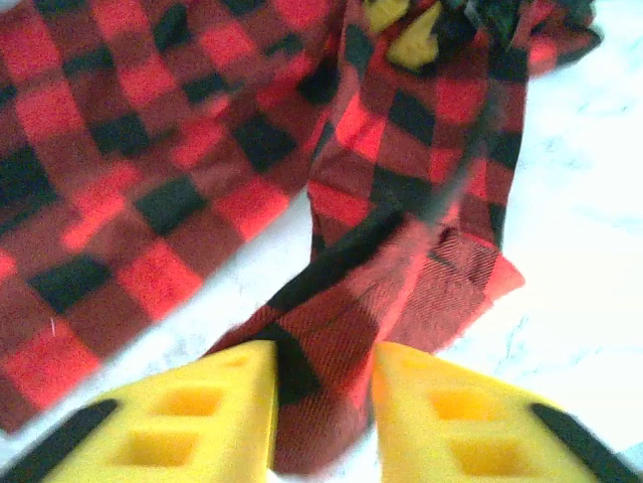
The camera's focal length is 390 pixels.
Operator: How far does the hand have to reach forward to get level with the plaid cloth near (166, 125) (cm)?
Robot: 23.5 centimetres.
Operator: Need to align with the plaid cloth: what's my horizontal and vertical correction (cm)?
Robot: Left 12.3 centimetres; up 0.1 centimetres.
